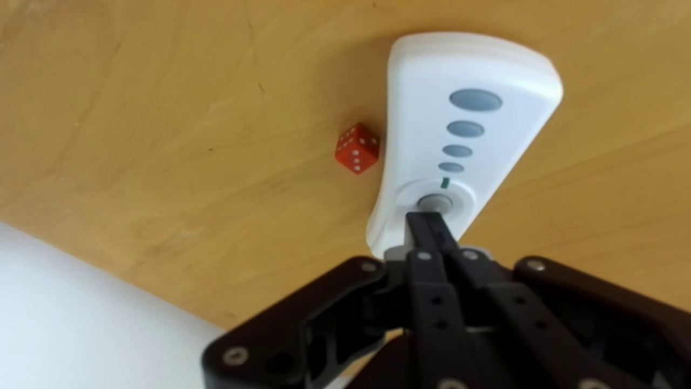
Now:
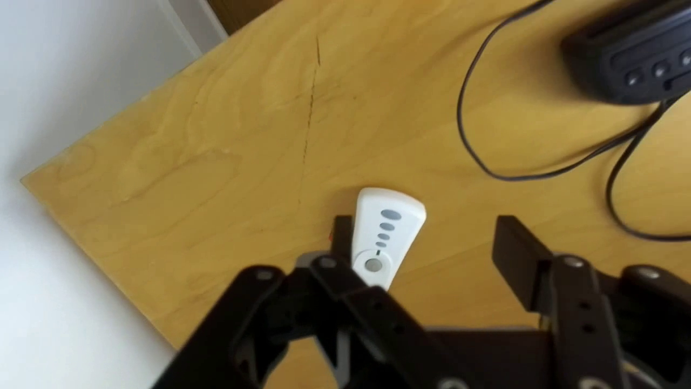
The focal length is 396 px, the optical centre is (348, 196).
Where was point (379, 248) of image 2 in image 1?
[447, 175]
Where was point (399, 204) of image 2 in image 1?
[493, 70]
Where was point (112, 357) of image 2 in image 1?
[86, 318]
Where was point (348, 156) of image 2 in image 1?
out of view
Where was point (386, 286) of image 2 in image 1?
[463, 232]
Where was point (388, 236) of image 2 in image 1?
[469, 150]
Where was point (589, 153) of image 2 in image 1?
out of view
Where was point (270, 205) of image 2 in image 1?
[207, 102]
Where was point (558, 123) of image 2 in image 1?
out of view
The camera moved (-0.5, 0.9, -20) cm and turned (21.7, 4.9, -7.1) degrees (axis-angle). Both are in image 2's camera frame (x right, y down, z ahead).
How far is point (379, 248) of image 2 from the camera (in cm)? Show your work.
Same point in image 1: (447, 175)
Lens distortion: small
Corrected for the turn = (447, 175) rotated by (-21.7, -4.9, 7.1) degrees = (408, 340)
Parallax in y = 340 - 248 = 92 px
Pixels from centre = 340 - 196 = 144 px
Depth = (focal length · move down - pixels from centre · move ahead) / parallax = (396 · 0.9 - 144 · (-20)) / 92 = (356.4 - (-2880)) / 92 = 3236.4 / 92 = 35.2 cm
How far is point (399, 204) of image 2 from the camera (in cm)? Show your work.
Same point in image 1: (493, 70)
Lens distortion: small
Corrected for the turn = (493, 70) rotated by (-21.7, -4.9, 7.1) degrees = (455, 240)
Parallax in x = 455 - 399 = 56 px
Pixels from centre = 455 - 348 = 107 px
Depth = (focal length · move right - pixels from centre · move ahead) / parallax = (396 · (-0.5) - 107 · (-20)) / 56 = (-198 - (-2140)) / 56 = 1942 / 56 = 34.7 cm
